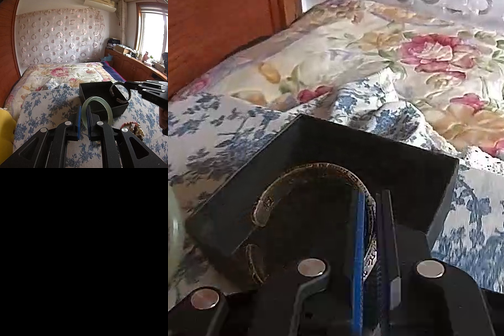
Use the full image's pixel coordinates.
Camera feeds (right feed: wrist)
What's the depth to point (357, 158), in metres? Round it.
About 0.25 metres.

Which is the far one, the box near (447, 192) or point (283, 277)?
The box near (447, 192).

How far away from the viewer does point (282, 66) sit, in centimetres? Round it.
About 96 centimetres.

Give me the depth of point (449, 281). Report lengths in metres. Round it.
About 0.08 metres.

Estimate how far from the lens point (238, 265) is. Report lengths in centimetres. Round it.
About 17 centimetres.

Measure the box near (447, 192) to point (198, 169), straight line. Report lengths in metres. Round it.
About 0.23 metres.

